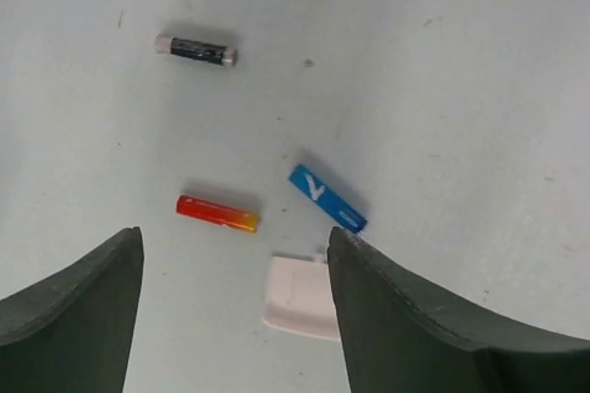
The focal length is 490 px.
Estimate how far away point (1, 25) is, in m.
0.28
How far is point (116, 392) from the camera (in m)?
0.12
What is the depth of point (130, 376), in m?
0.28
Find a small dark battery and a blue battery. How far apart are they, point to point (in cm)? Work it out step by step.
Small dark battery: pixel (187, 49), depth ≈ 24.4 cm
Blue battery: pixel (303, 179), depth ≈ 23.4 cm
Offset in the image plane ≈ 8.7 cm
Depth offset = 24.4 - 23.4 = 1.0 cm
Total distance = sqrt(offset in the image plane^2 + depth offset^2) = sqrt(8.7^2 + 1.0^2) = 8.8 cm
